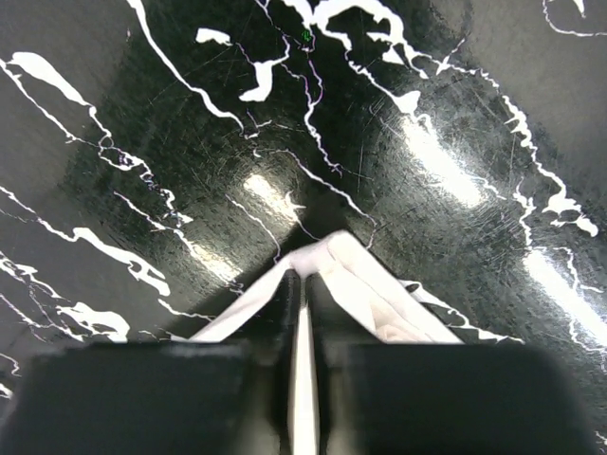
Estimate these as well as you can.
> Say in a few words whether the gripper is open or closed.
Closed, or nearly so.
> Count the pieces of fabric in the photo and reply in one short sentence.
There is one piece of fabric.
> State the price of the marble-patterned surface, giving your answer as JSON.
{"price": null, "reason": "The photo doesn't show what the surface cost, so its price can't be told."}
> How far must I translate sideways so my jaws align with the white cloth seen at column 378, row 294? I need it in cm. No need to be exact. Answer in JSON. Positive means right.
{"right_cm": 3}
